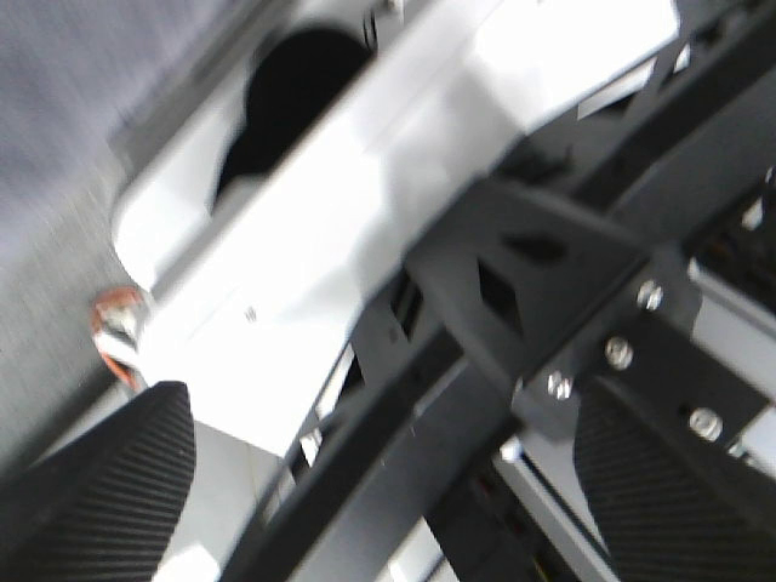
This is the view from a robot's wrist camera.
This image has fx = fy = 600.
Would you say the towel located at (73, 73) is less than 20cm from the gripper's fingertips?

Yes.

